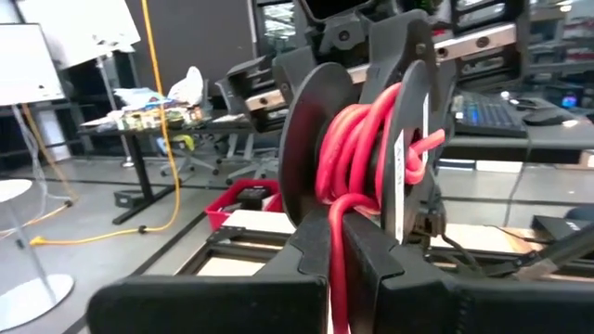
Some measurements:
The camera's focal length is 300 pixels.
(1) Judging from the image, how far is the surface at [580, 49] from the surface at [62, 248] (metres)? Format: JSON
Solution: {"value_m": 4.63}
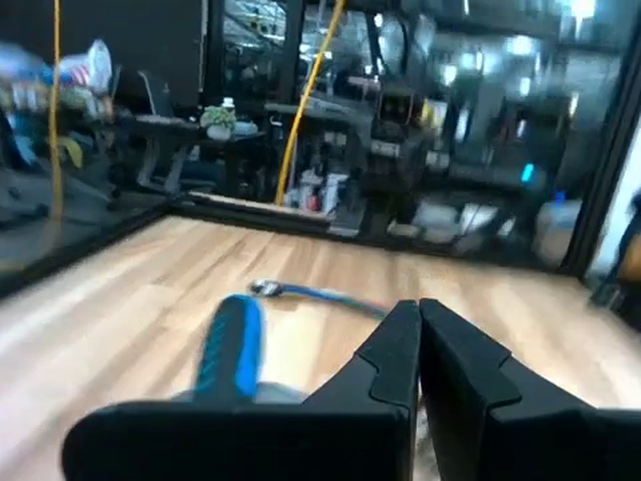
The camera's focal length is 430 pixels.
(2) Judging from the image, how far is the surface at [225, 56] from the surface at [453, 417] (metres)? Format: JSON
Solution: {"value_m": 3.82}
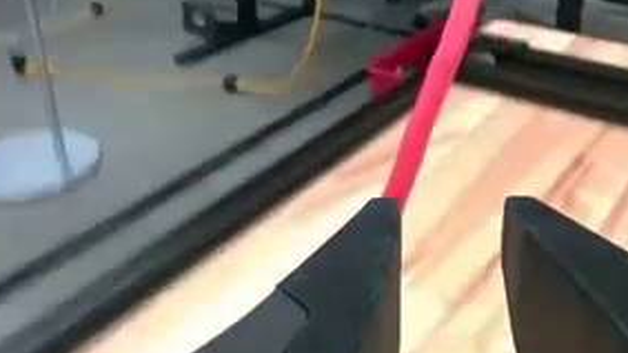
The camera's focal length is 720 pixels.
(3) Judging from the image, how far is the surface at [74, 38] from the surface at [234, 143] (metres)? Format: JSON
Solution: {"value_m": 1.23}
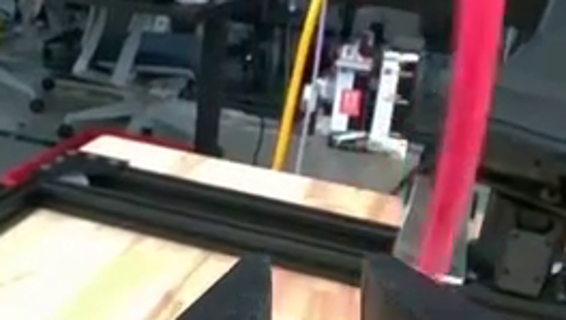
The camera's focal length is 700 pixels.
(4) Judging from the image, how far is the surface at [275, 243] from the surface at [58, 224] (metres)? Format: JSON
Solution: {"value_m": 0.17}
